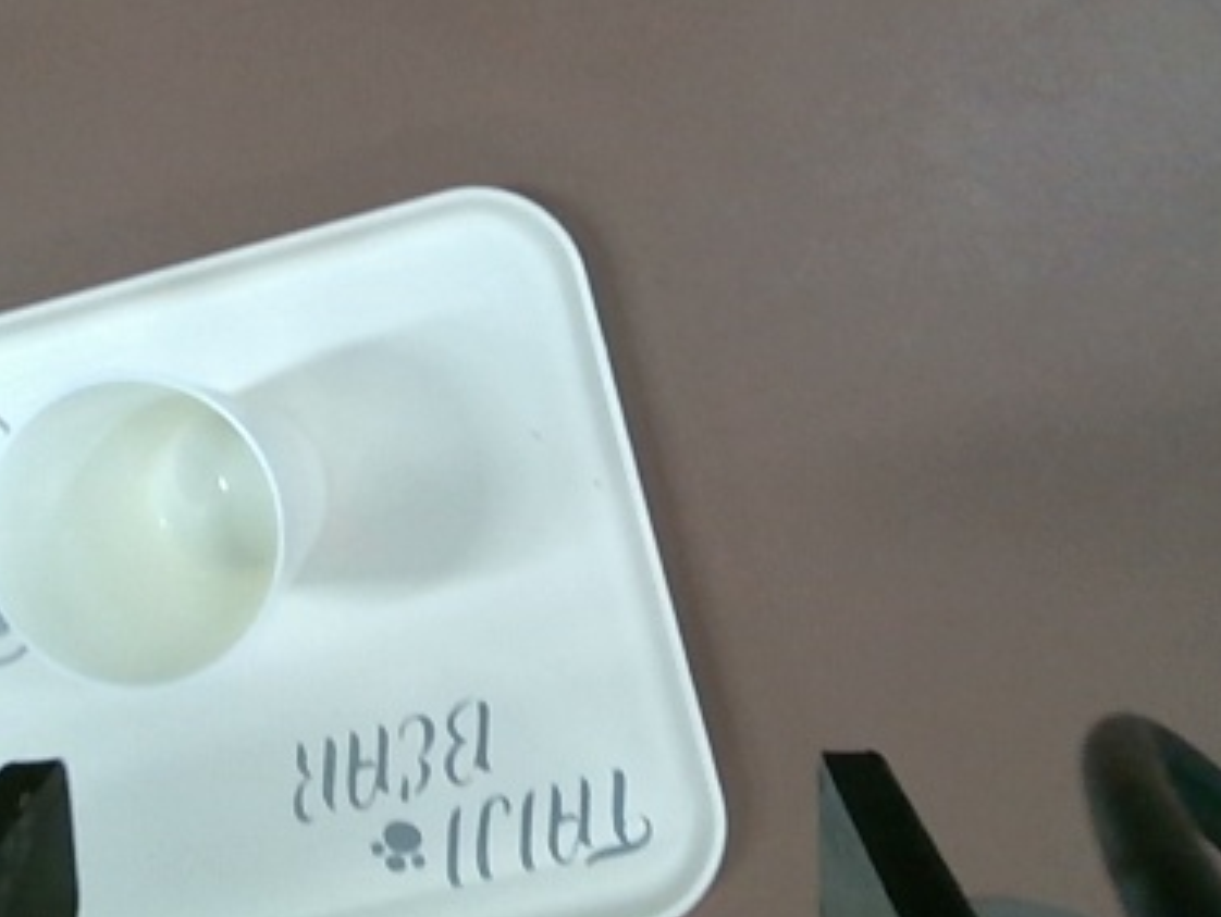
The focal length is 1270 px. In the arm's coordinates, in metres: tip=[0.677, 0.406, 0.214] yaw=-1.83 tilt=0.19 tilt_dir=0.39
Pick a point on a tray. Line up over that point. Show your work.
Tray: at (550, 380)
Going straight down, the gripper lands at: (570, 542)
Gap right in the picture ≈ -0.005 m
Gap up in the picture ≈ 0.048 m
Picture right, in the arm's axes = (cos(yaw), sin(yaw)) = (cos(-1.83), sin(-1.83)) = (-0.256, -0.967)
Picture up, in the arm's axes = (-sin(yaw), cos(yaw)) = (0.967, -0.256)
Move = gap right × picture right + gap up × picture up = -0.005 × (-0.256, -0.967) + 0.048 × (0.967, -0.256) = (0.048, -0.007) m
New position = tip + move = (0.677, 0.406) + (0.048, -0.007) = (0.725, 0.399) m
Length of the move = √(0.048² + (-0.007)²) = 0.049 m
Already lined up (within 0.02 m)? 0.049 ≥ 0.02, so no
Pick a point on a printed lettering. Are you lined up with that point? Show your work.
Printed lettering: at (468, 742)
Going straight down, the gripper lands at: (570, 542)
Gap right in the picture ≈ -0.031 m
Gap up in the picture ≈ -0.060 m
Picture right, in the arm's axes = (cos(yaw), sin(yaw)) = (cos(-1.83), sin(-1.83)) = (-0.256, -0.967)
Picture up, in the arm's axes = (-sin(yaw), cos(yaw)) = (0.967, -0.256)
Move = gap right × picture right + gap up × picture up = -0.031 × (-0.256, -0.967) + (-0.060) × (0.967, -0.256) = (-0.050, 0.045) m
New position = tip + move = (0.677, 0.406) + (-0.050, 0.045) = (0.627, 0.451) m
Length of the move = √((-0.050)² + 0.045²) = 0.067 m
Lined up (within 0.02 m)? 0.067 ≥ 0.02, so no
